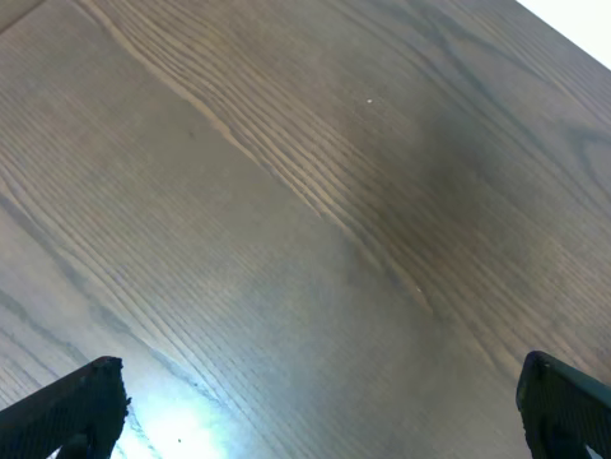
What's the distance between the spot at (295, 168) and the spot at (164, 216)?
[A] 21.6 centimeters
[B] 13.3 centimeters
[B]

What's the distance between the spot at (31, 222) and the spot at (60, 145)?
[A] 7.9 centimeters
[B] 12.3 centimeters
[A]

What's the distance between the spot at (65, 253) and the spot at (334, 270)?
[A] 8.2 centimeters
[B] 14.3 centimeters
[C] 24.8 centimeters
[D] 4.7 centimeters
[C]

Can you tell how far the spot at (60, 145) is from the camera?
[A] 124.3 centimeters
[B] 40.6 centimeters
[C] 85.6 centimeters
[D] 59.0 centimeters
[B]

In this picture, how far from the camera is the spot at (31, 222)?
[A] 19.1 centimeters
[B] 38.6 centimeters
[B]

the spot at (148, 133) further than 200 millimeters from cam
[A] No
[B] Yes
[B]

